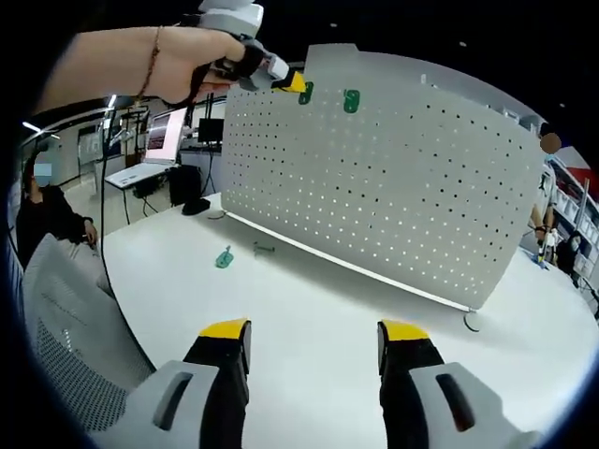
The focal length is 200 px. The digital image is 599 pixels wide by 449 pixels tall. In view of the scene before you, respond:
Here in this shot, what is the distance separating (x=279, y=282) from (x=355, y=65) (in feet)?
10.117

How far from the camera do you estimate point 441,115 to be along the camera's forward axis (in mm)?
221

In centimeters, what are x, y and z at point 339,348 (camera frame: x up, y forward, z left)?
(-15.9, 23.0, -3.8)

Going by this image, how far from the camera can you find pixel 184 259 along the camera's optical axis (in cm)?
33.9

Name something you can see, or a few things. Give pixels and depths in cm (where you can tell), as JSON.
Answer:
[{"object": "held green hook", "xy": [306, 93]}, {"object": "seated person", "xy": [47, 215]}, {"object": "mounted hook", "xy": [351, 100], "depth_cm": 28.2}, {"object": "loose green hook", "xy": [224, 257], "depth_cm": 35.6}, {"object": "white table", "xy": [309, 299], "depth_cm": 30.8}]

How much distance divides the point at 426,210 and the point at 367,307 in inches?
7.45

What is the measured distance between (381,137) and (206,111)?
5.385 meters

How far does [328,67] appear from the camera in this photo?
7.213 feet

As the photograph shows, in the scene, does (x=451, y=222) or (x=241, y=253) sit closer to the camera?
(x=451, y=222)

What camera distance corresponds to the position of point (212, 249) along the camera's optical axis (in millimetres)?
388

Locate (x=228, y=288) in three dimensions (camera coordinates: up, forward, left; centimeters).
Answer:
(-9.8, 30.0, 13.7)

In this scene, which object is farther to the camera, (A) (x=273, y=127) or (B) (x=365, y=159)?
(A) (x=273, y=127)

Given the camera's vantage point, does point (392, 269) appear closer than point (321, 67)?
Yes

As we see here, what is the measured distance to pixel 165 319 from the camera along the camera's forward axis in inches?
8.24

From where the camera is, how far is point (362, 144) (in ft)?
0.999

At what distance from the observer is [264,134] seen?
0.392 m

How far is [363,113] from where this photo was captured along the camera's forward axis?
0.927ft

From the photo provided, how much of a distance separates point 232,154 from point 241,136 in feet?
0.193
